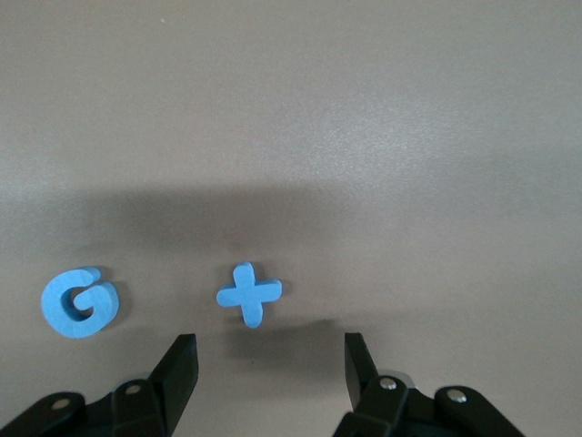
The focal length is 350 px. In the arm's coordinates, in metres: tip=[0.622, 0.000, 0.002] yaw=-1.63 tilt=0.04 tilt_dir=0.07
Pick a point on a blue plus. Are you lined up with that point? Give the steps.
Blue plus: at (249, 292)
Where the gripper would land: (270, 341)
Error right in the picture ≈ -0.010 m
Error up in the picture ≈ 0.026 m
Picture right, in the arm's axes = (cos(yaw), sin(yaw)) = (cos(-1.63), sin(-1.63)) = (-0.059, -0.998)
Picture up, in the arm's axes = (-sin(yaw), cos(yaw)) = (0.998, -0.059)
Move = error right × picture right + error up × picture up = -0.010 × (-0.059, -0.998) + 0.026 × (0.998, -0.059) = (0.027, 0.008) m
Target = tip + move = (0.622, 0.000) + (0.027, 0.008) = (0.649, 0.008) m
Distance to move = √(0.027² + 0.008²) = 0.028 m
Lined up (within 0.02 m)? 0.028 ≥ 0.02, so no
